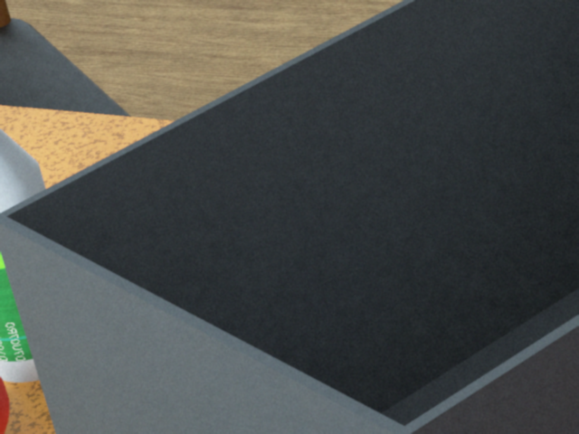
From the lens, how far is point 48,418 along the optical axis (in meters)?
1.34

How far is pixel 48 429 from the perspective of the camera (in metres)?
1.33

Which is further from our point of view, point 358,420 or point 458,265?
point 458,265

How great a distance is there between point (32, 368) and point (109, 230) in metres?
0.27

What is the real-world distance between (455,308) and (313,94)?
6.82 inches

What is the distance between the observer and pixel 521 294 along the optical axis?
1315mm

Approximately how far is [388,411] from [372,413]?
39.3cm

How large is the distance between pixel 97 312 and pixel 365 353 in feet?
0.82

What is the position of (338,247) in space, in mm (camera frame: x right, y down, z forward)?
(26, 16, 1219)

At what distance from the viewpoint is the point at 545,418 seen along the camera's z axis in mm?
909

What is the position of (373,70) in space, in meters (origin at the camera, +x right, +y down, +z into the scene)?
(0.043, -0.075, 1.200)

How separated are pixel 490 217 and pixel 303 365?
0.462 feet

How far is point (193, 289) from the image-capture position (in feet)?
3.83

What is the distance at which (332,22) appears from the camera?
3.72 metres

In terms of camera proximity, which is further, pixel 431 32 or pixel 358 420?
pixel 431 32

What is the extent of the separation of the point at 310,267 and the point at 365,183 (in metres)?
0.05

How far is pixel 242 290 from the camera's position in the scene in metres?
1.19

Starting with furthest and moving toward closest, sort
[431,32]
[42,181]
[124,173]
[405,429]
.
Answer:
[42,181] > [431,32] > [124,173] > [405,429]

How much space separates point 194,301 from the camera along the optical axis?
1170mm

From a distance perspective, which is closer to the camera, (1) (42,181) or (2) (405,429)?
(2) (405,429)

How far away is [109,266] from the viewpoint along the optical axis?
3.710ft

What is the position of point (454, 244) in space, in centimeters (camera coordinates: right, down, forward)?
(9.0, 1.5, 127.1)

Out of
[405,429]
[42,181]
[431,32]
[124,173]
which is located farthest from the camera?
[42,181]
